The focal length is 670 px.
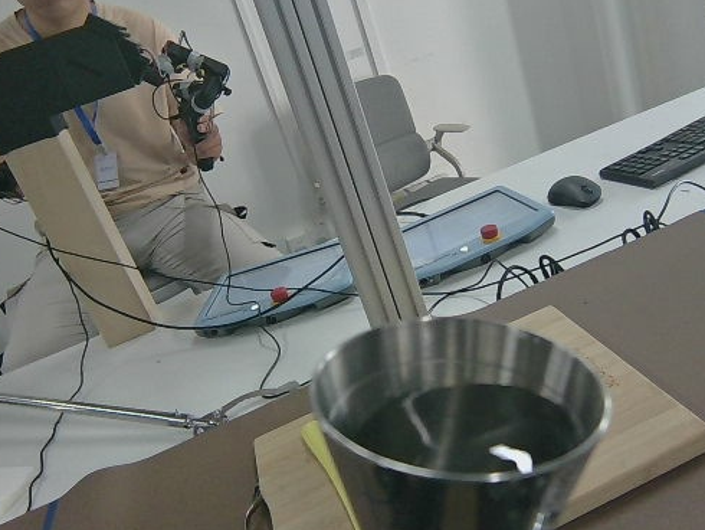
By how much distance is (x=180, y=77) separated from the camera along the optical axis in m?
1.262

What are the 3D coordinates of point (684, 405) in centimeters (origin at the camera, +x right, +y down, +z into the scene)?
(26.3, 11.1, 52.0)

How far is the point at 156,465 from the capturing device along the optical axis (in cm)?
70.0

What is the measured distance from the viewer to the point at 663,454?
46.6cm

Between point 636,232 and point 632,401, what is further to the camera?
point 636,232

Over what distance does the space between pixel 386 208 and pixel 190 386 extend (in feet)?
1.763

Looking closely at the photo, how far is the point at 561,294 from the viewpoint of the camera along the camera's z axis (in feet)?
2.376

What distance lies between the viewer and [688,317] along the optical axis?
0.613 m

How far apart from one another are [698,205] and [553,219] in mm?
225

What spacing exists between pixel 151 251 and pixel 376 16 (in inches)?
55.05

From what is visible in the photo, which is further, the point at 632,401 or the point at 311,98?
the point at 311,98

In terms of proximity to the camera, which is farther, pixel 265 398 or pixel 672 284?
pixel 265 398

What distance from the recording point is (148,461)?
0.710m

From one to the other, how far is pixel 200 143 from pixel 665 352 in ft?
3.320

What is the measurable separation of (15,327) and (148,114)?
572 mm

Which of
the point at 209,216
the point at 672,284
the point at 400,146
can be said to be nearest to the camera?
the point at 672,284

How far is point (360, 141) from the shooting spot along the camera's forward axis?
638 millimetres

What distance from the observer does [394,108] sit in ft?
8.243

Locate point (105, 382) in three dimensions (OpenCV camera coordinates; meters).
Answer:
(-0.415, 0.197, 1.166)

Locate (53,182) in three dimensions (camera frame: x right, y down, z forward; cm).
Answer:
(-51.5, -14.4, 118.6)

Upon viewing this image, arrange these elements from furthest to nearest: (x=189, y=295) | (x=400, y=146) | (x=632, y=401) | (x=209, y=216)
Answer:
(x=400, y=146) > (x=209, y=216) > (x=189, y=295) > (x=632, y=401)

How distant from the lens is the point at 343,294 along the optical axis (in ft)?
3.699

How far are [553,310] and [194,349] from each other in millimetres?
688
